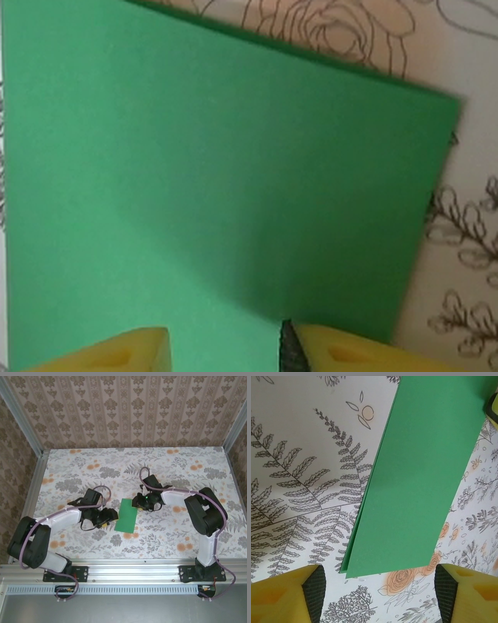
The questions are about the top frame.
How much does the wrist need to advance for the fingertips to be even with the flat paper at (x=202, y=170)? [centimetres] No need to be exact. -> 2
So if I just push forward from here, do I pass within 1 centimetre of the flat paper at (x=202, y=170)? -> No
